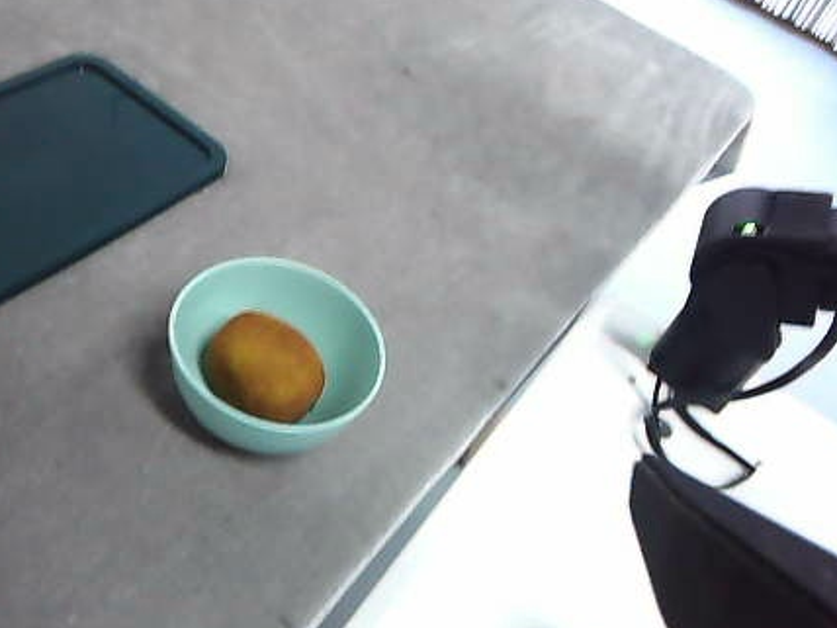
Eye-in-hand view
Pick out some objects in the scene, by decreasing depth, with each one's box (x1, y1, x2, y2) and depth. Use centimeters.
- mint green bowl: [168, 256, 385, 454], 52.0 cm
- brown potato: [203, 311, 325, 423], 48.0 cm

